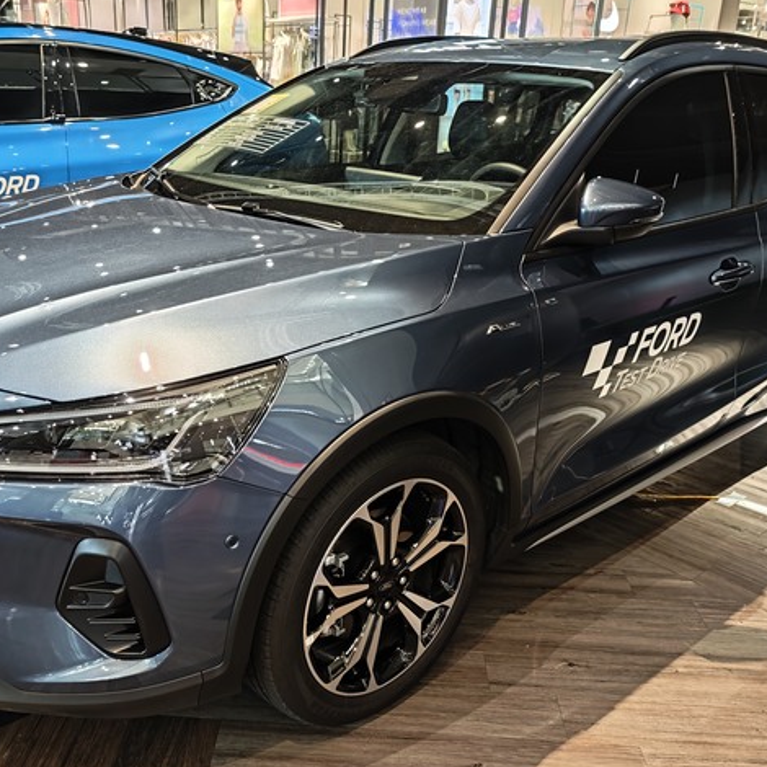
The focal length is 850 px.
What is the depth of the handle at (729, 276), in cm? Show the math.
Endpoints: (715, 286), (748, 261)
Real span ~ 11.3 cm
Apparent span = sqrt((748 - 715)**2 + (286 - 261)**2) = 41 px
Depth = focal length * real span / apparent span = 850 * 11.3 / 41 = 234.3 cm
